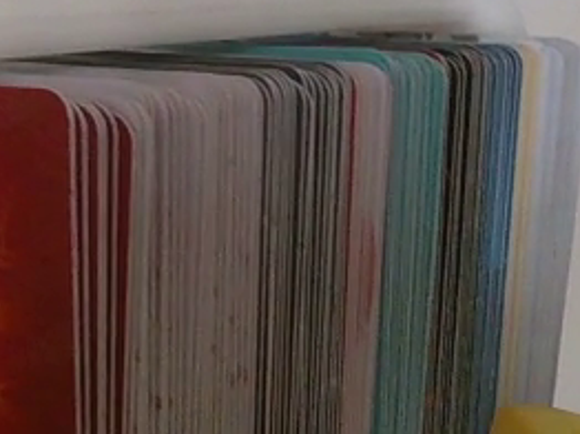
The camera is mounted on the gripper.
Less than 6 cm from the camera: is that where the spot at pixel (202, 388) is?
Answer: No
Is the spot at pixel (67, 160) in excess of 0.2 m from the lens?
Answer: No
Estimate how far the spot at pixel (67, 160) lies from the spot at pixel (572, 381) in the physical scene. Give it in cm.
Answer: Just about 24.3 cm.
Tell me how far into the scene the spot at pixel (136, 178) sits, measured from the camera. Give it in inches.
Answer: It's about 3.2 in away.
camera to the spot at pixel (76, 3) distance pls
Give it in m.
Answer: Depth: 0.135 m.
